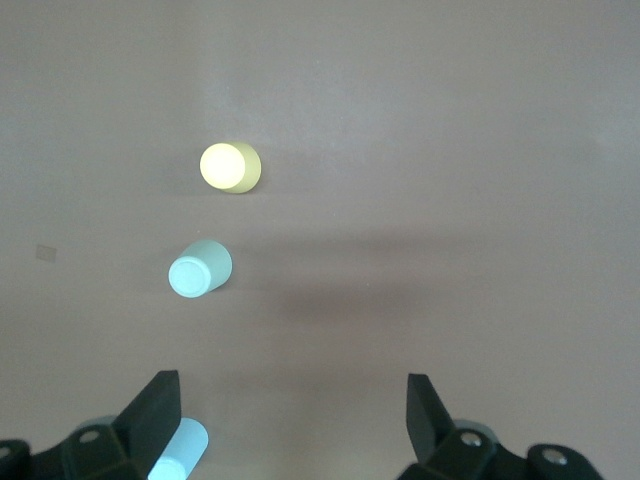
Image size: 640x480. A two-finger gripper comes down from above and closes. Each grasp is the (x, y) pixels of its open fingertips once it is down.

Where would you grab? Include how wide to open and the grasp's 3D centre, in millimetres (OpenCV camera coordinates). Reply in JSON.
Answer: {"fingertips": [[180, 246], [218, 293]], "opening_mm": 83, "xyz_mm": [-169, 40, 531]}

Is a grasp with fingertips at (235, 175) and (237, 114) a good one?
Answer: No

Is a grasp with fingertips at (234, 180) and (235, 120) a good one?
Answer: No

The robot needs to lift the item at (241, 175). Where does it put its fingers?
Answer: [[230, 196], [233, 137]]

